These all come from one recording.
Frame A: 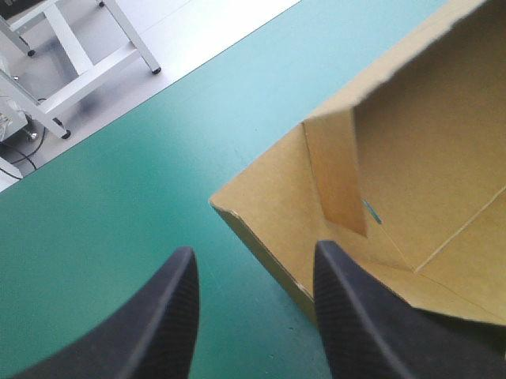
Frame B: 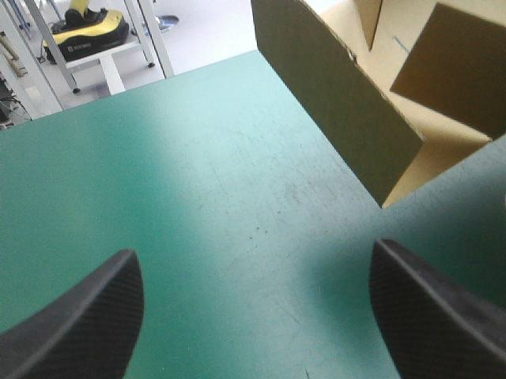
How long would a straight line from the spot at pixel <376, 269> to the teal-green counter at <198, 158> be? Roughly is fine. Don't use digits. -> Forty-three centimetres.
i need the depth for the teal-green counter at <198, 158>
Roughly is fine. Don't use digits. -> Fifty-three centimetres.
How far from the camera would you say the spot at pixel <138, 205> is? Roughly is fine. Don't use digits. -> Forty-seven centimetres.
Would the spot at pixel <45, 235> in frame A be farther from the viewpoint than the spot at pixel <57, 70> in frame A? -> No.
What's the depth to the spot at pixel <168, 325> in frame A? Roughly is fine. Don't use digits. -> Eight centimetres.
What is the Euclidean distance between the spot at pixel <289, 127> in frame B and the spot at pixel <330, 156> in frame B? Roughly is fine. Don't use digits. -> Nine centimetres.
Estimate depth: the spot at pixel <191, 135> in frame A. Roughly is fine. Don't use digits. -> Fifty-eight centimetres.
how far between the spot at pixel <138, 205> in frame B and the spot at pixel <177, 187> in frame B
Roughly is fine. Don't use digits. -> Five centimetres.
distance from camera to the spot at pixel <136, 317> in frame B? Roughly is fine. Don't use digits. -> Eleven centimetres.
